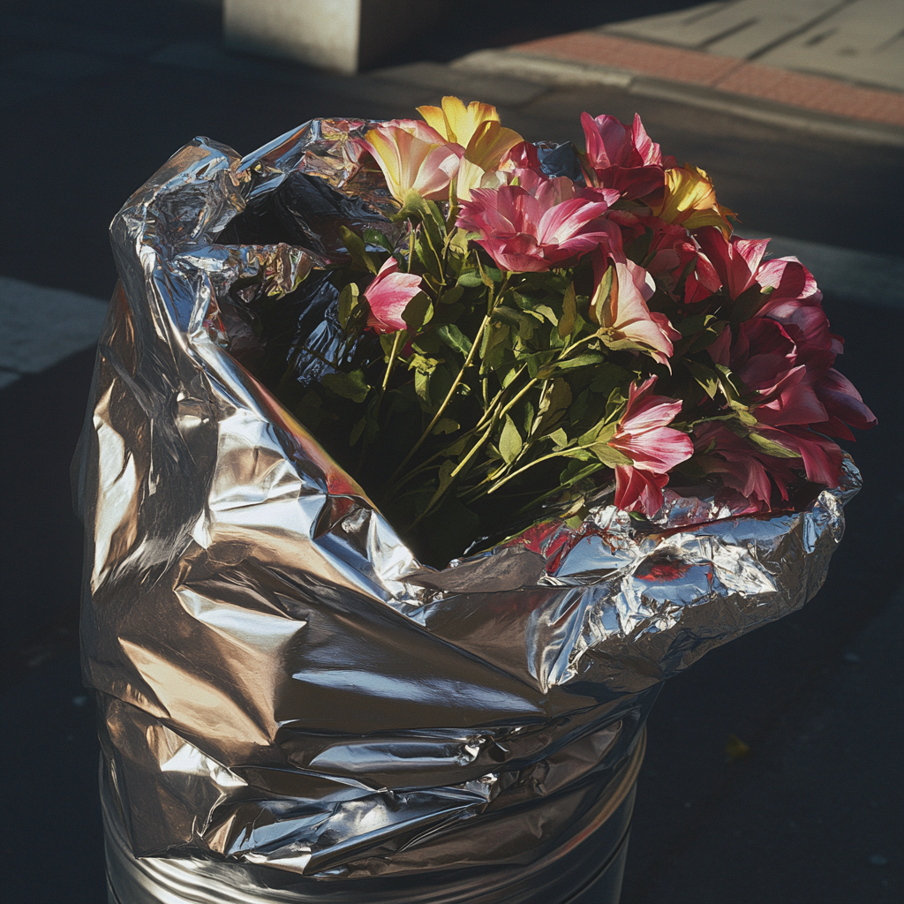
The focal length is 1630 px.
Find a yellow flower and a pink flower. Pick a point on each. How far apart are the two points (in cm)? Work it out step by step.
Yellow flower: at (472, 130), depth ≈ 106.0 cm
Pink flower: at (537, 221), depth ≈ 95.1 cm
Gap in the image plane ≈ 8.3 cm
Depth gap = 106.0 - 95.1 = 10.9 cm
Total distance = √(gap in the image plane² + depth gap²) = √(8.3² + 10.9²) = 13.7 cm
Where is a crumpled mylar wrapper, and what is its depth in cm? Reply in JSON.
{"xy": [329, 598], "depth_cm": 93.1}
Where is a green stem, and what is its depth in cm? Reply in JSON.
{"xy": [453, 387], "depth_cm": 99.5}
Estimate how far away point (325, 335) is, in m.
1.090
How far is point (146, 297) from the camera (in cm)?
98.8
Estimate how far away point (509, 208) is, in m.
0.954
